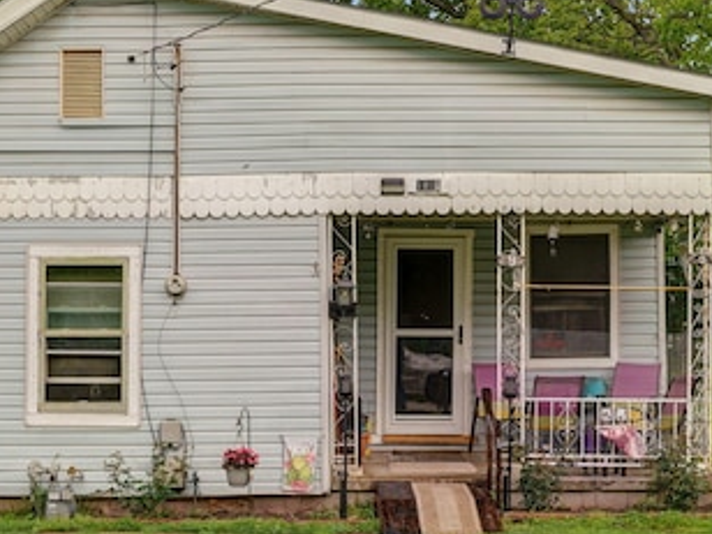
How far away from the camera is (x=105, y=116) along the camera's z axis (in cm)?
1221

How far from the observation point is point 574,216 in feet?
41.0

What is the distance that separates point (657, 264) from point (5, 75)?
6327 millimetres

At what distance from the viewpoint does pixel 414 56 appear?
12197 millimetres

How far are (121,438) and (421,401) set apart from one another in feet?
10.2

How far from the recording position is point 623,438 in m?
12.4

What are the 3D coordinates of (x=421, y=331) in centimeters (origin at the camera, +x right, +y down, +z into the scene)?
(64, 63, 1361)

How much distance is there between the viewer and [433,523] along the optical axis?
1094cm

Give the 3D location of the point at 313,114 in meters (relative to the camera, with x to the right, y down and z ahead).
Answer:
(-0.37, -1.33, 12.18)

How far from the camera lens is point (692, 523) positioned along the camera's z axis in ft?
37.9

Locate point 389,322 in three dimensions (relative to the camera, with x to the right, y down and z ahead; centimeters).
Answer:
(32, 54, 1357)

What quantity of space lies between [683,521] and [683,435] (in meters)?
1.11

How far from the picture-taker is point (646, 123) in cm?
1223

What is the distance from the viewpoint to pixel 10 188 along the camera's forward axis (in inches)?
477

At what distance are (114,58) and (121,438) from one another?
3302 millimetres

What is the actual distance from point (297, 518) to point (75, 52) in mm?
4489

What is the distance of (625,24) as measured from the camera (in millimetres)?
26842

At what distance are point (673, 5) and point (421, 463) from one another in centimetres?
1106
